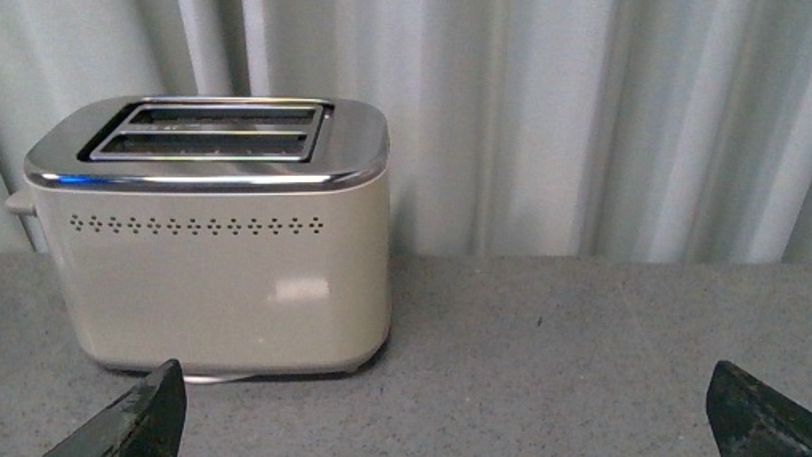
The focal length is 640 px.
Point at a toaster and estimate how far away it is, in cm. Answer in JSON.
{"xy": [214, 226], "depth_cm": 41.6}
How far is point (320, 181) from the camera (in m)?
0.41
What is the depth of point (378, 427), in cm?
46.0
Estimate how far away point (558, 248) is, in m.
0.67
